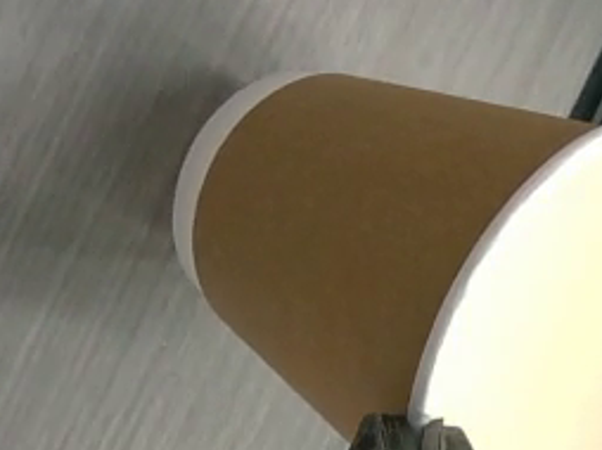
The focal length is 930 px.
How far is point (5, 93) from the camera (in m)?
0.190
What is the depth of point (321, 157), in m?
0.177
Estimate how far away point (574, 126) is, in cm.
15.6
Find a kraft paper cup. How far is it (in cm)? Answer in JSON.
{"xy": [477, 268], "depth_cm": 14.0}
